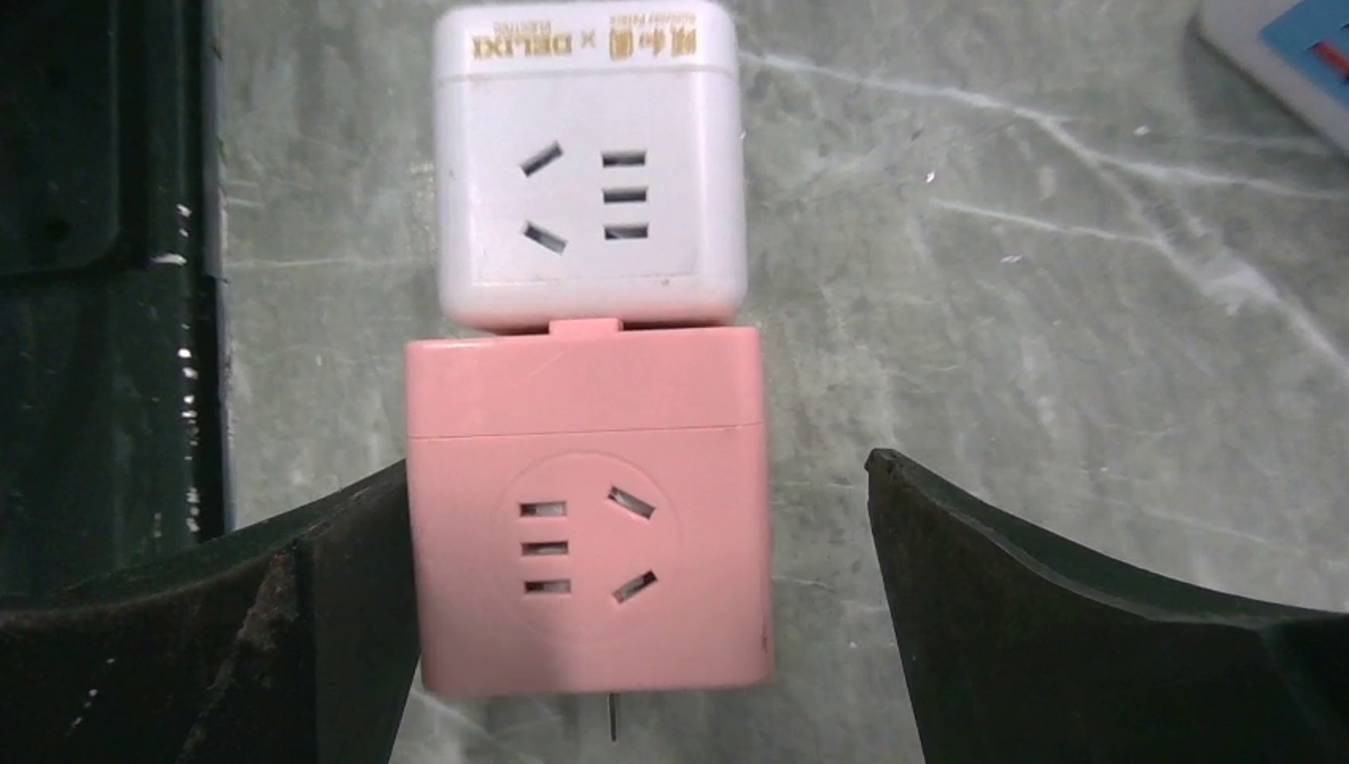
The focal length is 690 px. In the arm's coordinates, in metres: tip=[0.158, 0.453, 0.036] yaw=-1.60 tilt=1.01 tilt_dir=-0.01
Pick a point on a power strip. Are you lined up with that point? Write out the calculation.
Power strip: pixel (1281, 38)
Going straight down, the gripper lands at: (660, 465)
Offset right in the picture ≈ 0.149 m
Offset up in the picture ≈ 0.103 m
Picture right, in the arm's axes = (cos(yaw), sin(yaw)) = (cos(-1.60), sin(-1.60)) = (-0.029, -1.000)
Picture up, in the arm's axes = (-sin(yaw), cos(yaw)) = (1.000, -0.029)
Move = offset right × picture right + offset up × picture up = 0.149 × (-0.029, -1.000) + 0.103 × (1.000, -0.029) = (0.099, -0.152) m
New position = tip + move = (0.158, 0.453) + (0.099, -0.152) = (0.257, 0.301) m
Distance to move = √(0.099² + (-0.152)²) = 0.181 m
Lined up (within 0.02 m)? 0.181 ≥ 0.02, so no
